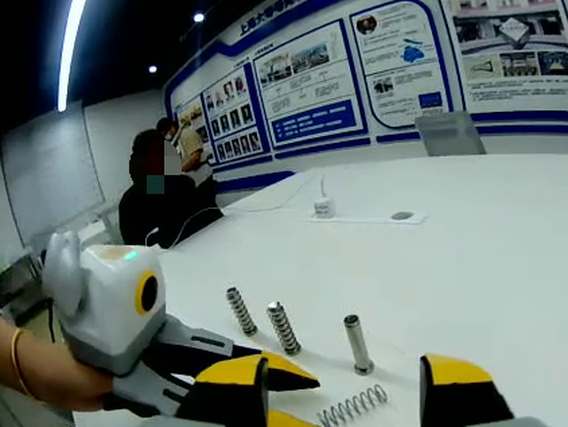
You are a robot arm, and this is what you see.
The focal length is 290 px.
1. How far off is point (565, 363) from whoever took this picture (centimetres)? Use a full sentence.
The z-distance from the camera to point (565, 363) is 10.8cm.
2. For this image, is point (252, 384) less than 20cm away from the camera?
yes
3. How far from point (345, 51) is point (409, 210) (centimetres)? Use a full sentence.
The direct distance between point (409, 210) and point (345, 51) works out to 214.2cm.
